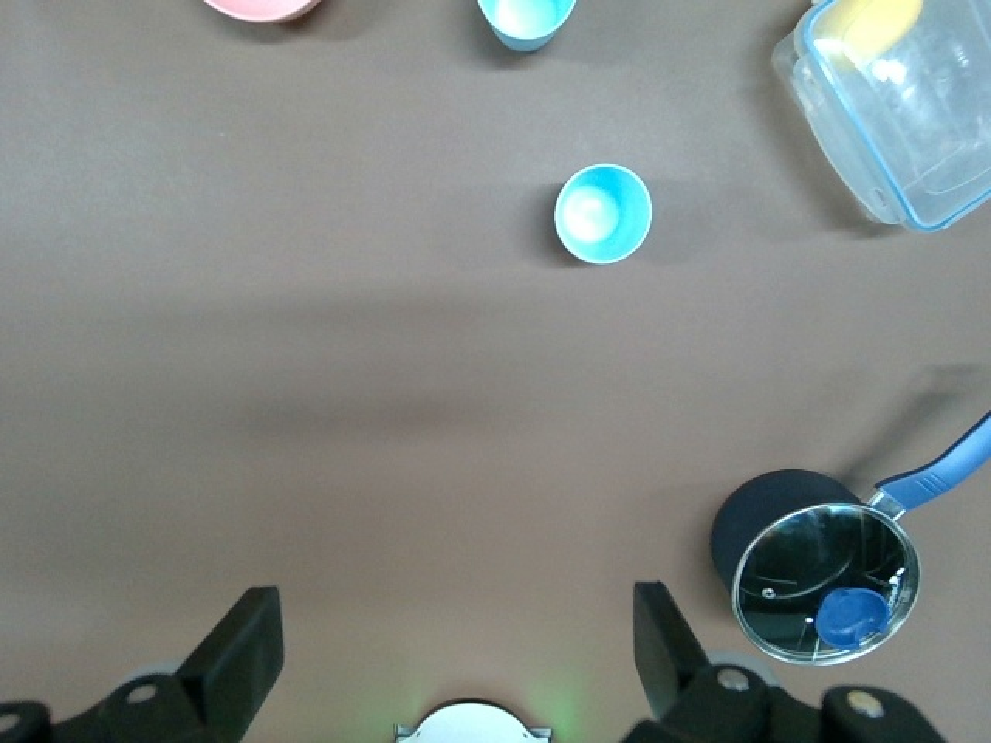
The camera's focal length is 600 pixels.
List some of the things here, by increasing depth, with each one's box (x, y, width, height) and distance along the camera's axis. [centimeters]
1. clear plastic container: [774, 0, 217, 231], 46.9 cm
2. light blue cup: [554, 164, 98, 101], 54.4 cm
3. saucepan: [711, 413, 280, 253], 60.7 cm
4. glass pot lid: [732, 503, 188, 163], 60.7 cm

